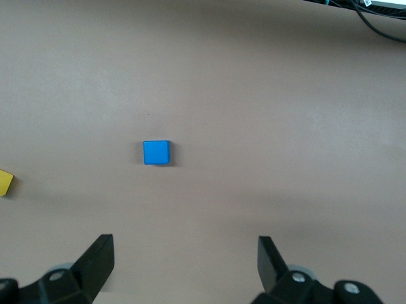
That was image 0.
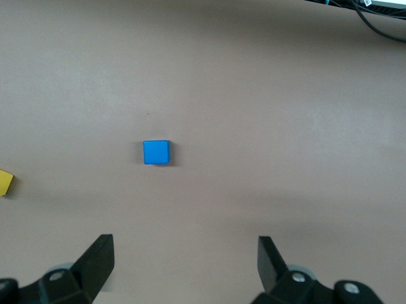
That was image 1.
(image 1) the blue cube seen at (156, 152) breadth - 2 inches.
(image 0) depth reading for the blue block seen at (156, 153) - 20 inches.
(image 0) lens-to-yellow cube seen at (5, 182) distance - 21 inches.
